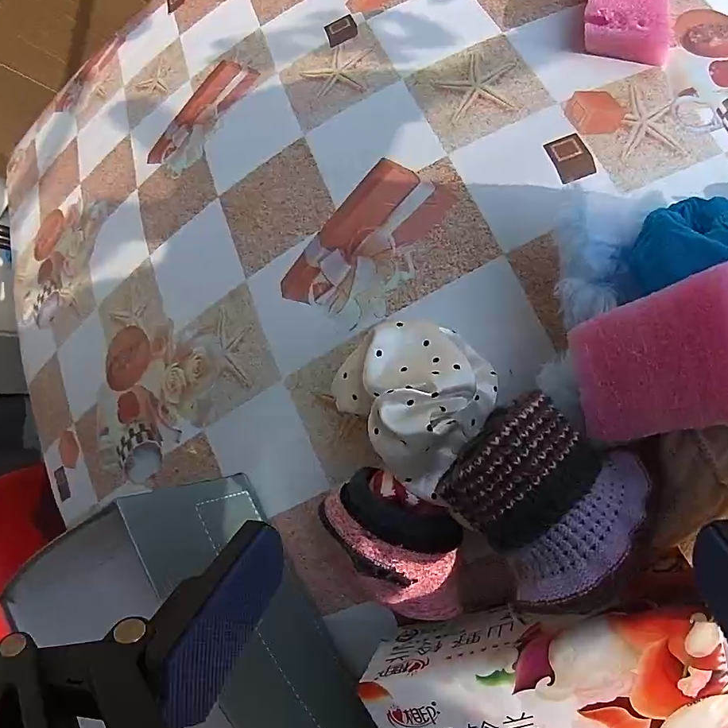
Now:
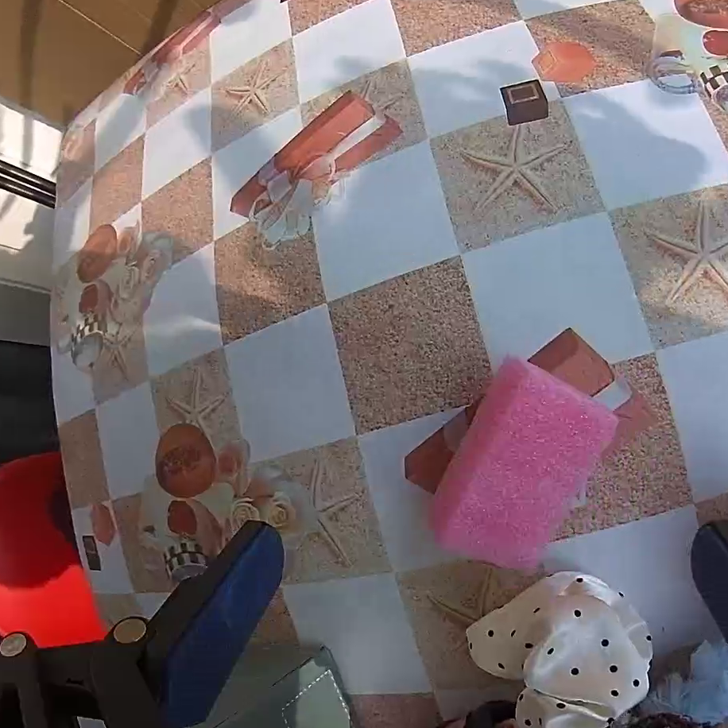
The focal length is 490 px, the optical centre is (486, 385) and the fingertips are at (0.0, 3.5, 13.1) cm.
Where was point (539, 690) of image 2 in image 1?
[376, 391]
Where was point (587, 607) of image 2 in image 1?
[408, 320]
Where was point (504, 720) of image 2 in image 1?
[377, 472]
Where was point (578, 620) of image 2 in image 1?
[400, 329]
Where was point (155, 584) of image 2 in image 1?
[113, 482]
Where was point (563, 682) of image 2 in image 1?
[393, 378]
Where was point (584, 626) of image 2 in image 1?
[406, 332]
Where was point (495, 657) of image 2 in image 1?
[349, 392]
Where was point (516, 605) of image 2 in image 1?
[359, 345]
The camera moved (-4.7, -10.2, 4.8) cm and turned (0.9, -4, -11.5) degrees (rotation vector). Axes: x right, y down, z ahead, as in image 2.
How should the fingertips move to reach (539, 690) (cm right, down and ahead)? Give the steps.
Same point in image 1: (376, 391)
Lens distortion: too large to triangulate
Depth by eye ≈ 13.7 cm
Right of the camera ≈ 1.7 cm
Down from the camera ≈ 10.0 cm
From the fingertips = (right, down, depth) - fingertips = (1.7, 10.0, 13.7) - (0.0, 3.5, 13.1) = (1.7, 6.5, 0.6) cm
Between the fingers? no
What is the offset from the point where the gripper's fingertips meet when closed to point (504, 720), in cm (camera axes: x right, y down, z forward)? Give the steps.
Same point in image 1: (377, 472)
Lens distortion: too large to triangulate
Depth by eye ≈ 16.7 cm
Right of the camera ≈ 0.7 cm
Down from the camera ≈ 13.8 cm
From the fingertips = (right, down, depth) - fingertips = (0.7, 13.8, 16.7) - (0.0, 3.5, 13.1) = (0.7, 10.3, 3.6) cm
Between the fingers? no
